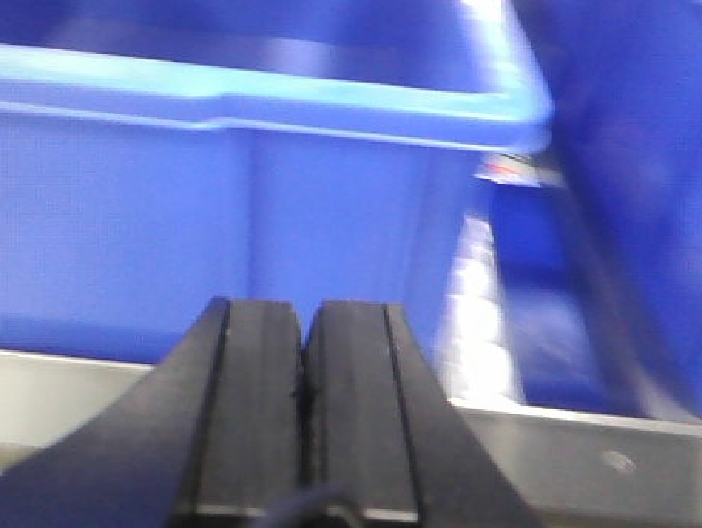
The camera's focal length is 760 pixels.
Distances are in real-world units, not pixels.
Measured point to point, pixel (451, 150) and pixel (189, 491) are 22.2 centimeters apart.
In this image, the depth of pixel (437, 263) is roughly 32.8 centimeters.
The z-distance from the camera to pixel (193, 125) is 26.4 centimeters.
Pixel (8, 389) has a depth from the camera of 36.8 centimeters.
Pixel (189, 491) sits 7.5 centimeters from the camera.
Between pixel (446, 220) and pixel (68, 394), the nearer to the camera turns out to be pixel (446, 220).
